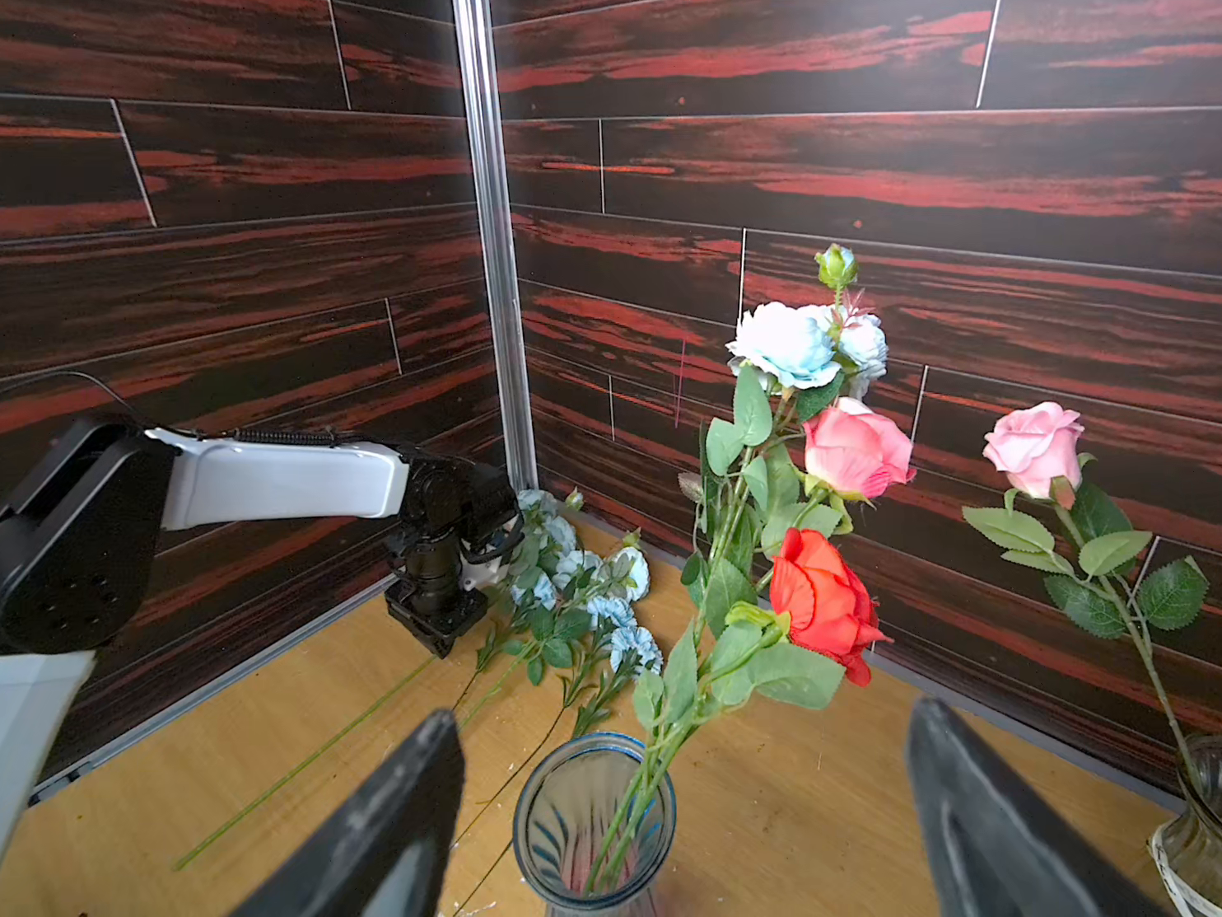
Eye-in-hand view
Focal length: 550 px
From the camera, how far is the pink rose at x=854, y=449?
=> 328 millimeters
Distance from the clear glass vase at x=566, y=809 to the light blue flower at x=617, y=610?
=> 357 millimeters
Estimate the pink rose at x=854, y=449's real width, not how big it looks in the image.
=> 49 millimeters
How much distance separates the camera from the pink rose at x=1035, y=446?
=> 355 millimeters
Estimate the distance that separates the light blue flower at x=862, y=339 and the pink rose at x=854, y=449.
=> 90 millimeters
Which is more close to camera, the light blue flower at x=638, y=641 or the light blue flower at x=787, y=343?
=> The light blue flower at x=787, y=343
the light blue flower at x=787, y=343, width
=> 43 millimeters
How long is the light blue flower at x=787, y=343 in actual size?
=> 63 millimeters
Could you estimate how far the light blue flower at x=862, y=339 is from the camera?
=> 382 millimeters
